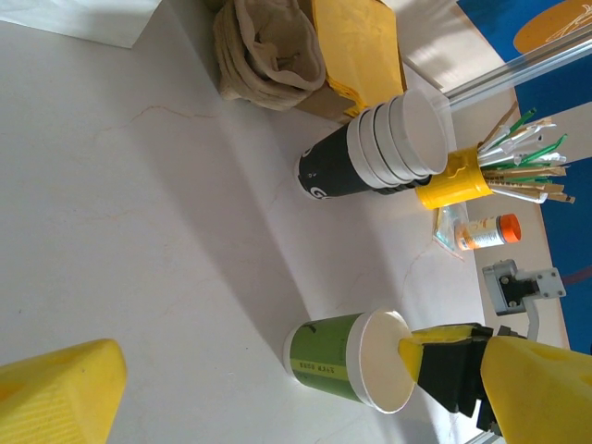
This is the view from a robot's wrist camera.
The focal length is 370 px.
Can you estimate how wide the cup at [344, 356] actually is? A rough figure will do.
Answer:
7 cm.
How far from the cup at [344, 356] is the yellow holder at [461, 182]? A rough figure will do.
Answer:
41 cm.
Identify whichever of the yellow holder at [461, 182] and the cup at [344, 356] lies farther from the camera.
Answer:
The yellow holder.
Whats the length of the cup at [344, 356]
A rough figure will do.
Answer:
12 cm.
